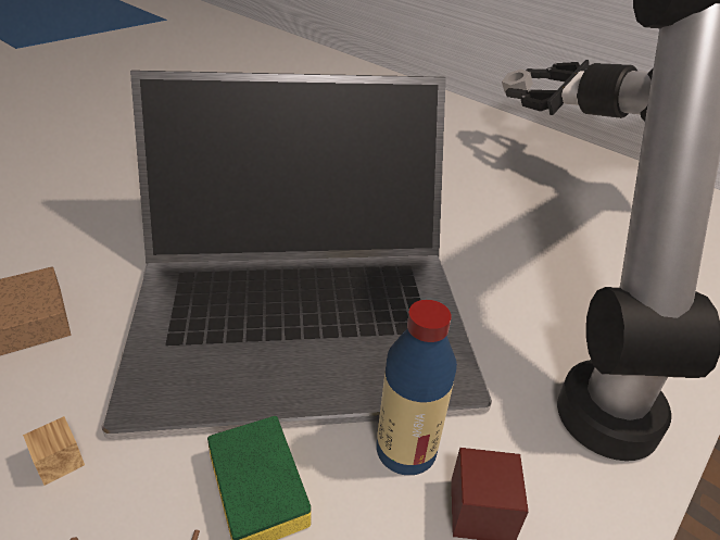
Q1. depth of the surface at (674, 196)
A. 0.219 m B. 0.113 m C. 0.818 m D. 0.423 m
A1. D

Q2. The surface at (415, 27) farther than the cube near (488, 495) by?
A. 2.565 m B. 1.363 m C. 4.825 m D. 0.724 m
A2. D

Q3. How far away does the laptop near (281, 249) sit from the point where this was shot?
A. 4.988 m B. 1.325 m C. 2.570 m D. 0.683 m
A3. D

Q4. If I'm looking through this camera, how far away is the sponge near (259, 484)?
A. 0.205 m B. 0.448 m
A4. B

